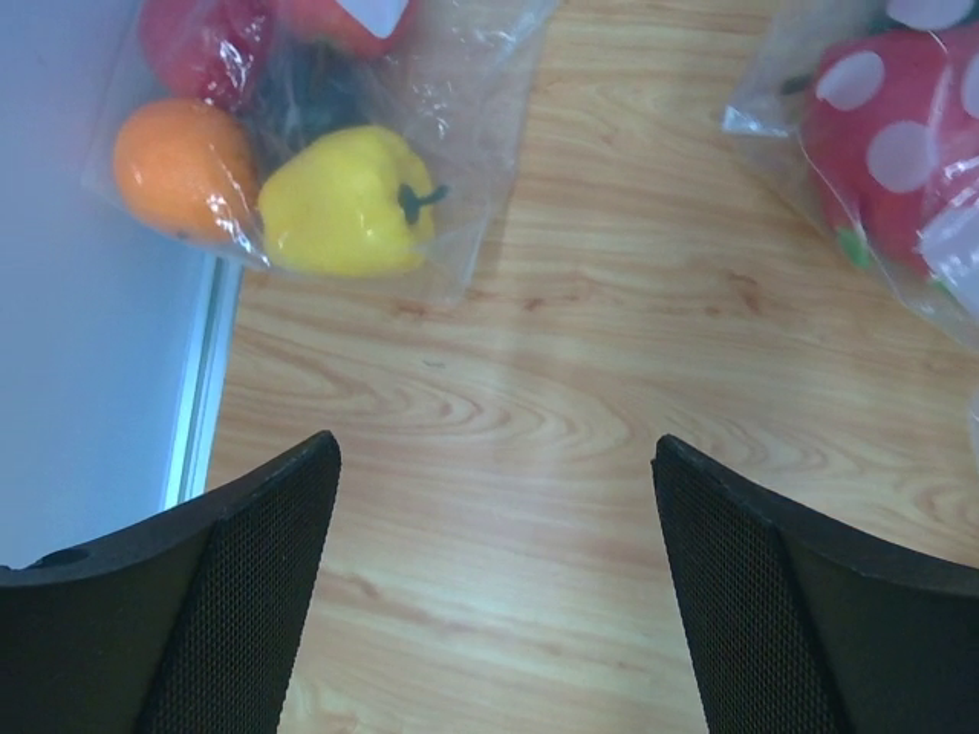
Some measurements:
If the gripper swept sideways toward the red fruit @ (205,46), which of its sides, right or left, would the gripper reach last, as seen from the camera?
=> left
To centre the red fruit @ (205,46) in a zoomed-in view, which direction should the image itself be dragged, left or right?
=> right
